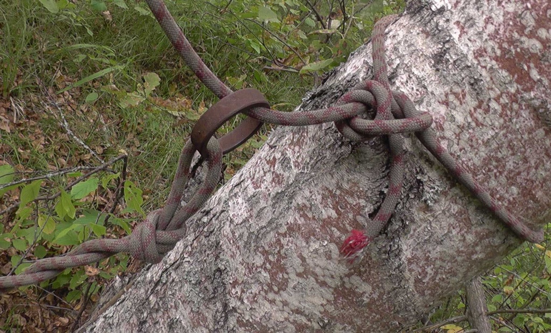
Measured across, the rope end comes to 15 millimetres.
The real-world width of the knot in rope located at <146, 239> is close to 38 millimetres.
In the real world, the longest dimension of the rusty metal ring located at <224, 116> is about 60 millimetres.
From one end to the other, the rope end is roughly 22 millimetres.
